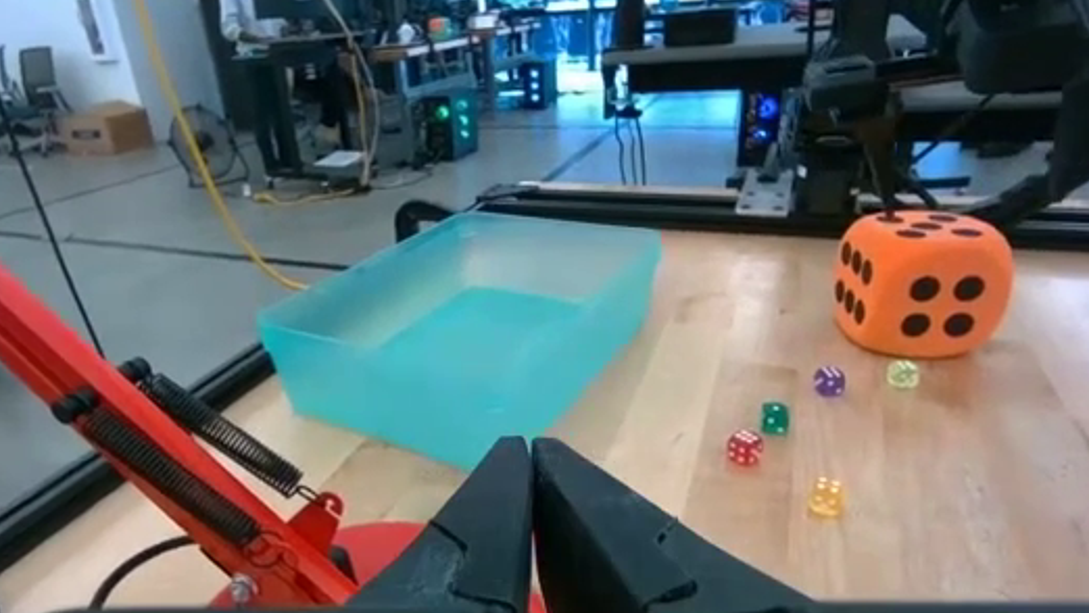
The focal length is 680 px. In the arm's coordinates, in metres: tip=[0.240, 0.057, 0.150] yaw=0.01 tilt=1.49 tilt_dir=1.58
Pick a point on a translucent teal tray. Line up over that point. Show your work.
Translucent teal tray: pixel (472, 326)
Spot straight below the gripper: below the image
Error right in the image ≈ -0.015 m
Error up in the image ≈ 0.405 m
Image right, in the arm's axes = (cos(yaw), sin(yaw)) = (cos(0.01), sin(0.01)) = (1.000, 0.010)
Image up, in the arm's axes = (-sin(yaw), cos(yaw)) = (-0.010, 1.000)
Move = error right × image right + error up × image up = -0.015 × (1.000, 0.010) + 0.405 × (-0.010, 1.000) = (-0.019, 0.405) m
Target = tip + move = (0.240, 0.057) + (-0.019, 0.405) = (0.221, 0.462) m
Length of the move = √((-0.019)² + 0.405²) = 0.405 m
Lined up before moving (within 0.02 m)? 0.405 ≥ 0.02, so no
